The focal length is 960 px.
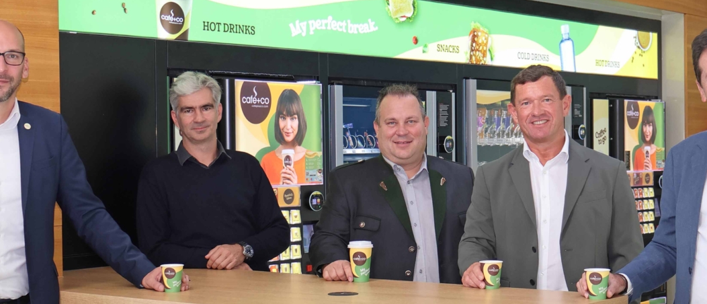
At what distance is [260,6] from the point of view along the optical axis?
4593mm

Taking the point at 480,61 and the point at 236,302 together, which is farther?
the point at 480,61

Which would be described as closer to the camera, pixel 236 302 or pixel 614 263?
pixel 236 302

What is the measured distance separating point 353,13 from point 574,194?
1.97 metres

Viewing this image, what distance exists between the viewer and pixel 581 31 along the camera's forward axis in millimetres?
6400

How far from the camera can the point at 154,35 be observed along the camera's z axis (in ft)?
13.8

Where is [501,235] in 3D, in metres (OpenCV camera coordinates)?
(0.53, 0.30, 3.47)

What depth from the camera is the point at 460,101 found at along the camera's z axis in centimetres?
555

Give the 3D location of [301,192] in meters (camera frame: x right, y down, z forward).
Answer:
(-0.26, 0.20, 4.72)

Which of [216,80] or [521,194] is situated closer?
[521,194]

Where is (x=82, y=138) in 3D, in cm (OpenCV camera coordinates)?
(-114, -6, 400)

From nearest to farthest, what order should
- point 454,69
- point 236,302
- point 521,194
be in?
point 236,302, point 521,194, point 454,69

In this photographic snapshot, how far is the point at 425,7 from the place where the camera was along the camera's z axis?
211 inches

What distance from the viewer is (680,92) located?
22.8ft

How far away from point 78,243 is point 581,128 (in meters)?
3.51

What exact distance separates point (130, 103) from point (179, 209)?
0.63m

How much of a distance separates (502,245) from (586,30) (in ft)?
10.9

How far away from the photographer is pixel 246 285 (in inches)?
128

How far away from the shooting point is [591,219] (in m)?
3.40

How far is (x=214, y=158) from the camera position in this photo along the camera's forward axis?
3911 millimetres

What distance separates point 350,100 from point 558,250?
1.81 metres

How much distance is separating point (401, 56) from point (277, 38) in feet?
2.75

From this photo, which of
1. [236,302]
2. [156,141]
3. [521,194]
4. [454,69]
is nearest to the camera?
[236,302]
